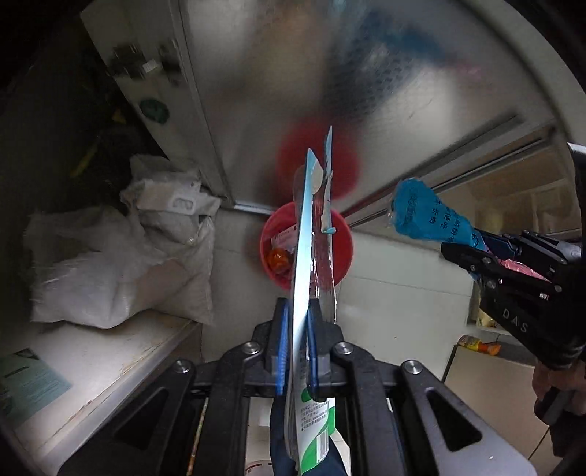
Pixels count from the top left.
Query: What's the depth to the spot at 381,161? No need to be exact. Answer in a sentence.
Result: The depth is 29 centimetres.
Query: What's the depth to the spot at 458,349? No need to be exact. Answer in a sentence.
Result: The depth is 86 centimetres.
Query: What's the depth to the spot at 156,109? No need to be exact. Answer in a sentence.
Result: The depth is 20 centimetres.
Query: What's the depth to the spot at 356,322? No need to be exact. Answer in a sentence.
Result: The depth is 78 centimetres.
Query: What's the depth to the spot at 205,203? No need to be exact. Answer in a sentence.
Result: The depth is 53 centimetres.
